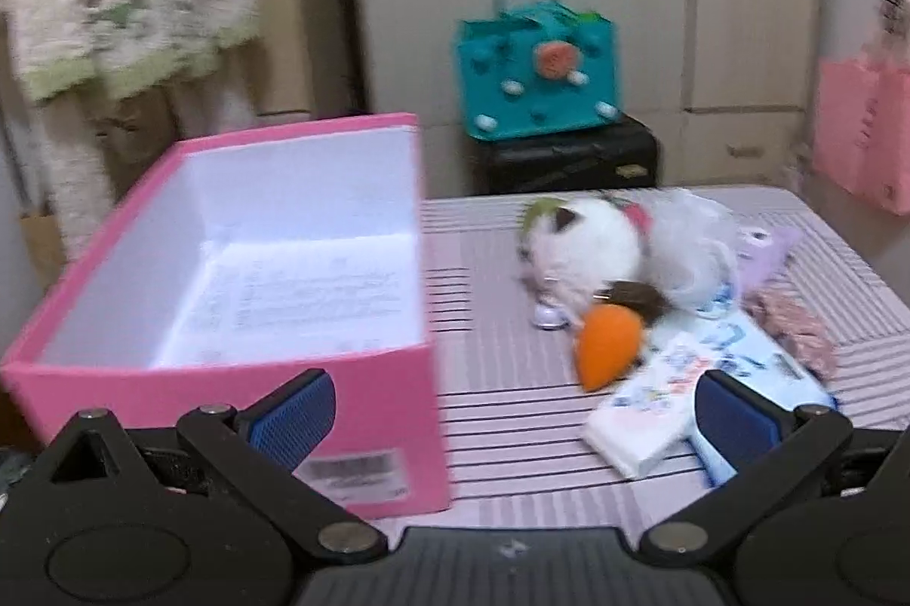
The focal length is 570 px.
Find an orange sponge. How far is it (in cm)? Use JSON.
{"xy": [610, 341], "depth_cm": 30.8}
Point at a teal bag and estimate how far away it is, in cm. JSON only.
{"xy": [539, 68], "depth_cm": 92.2}
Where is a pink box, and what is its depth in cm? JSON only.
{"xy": [266, 255], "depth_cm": 44.0}
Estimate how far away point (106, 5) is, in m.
0.644
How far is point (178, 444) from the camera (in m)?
0.077
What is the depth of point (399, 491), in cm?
22.7
